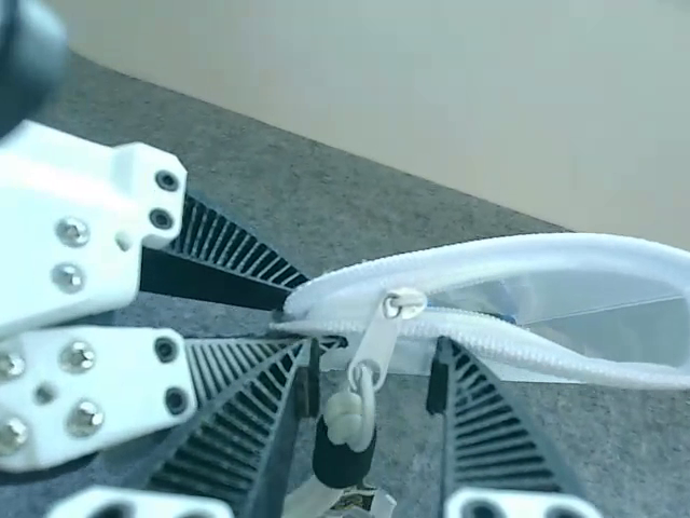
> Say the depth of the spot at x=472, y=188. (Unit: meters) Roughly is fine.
~0.51 metres
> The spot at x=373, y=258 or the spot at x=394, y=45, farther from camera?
The spot at x=394, y=45
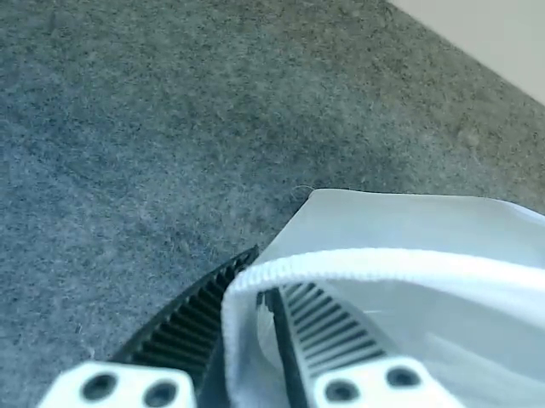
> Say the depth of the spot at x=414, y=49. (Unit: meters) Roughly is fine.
~0.36 metres
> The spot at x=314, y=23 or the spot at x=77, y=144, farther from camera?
The spot at x=314, y=23
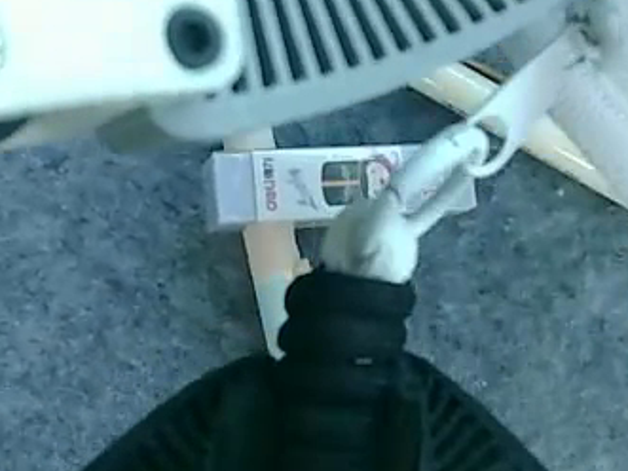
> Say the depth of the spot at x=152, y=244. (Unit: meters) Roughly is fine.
~0.21 metres
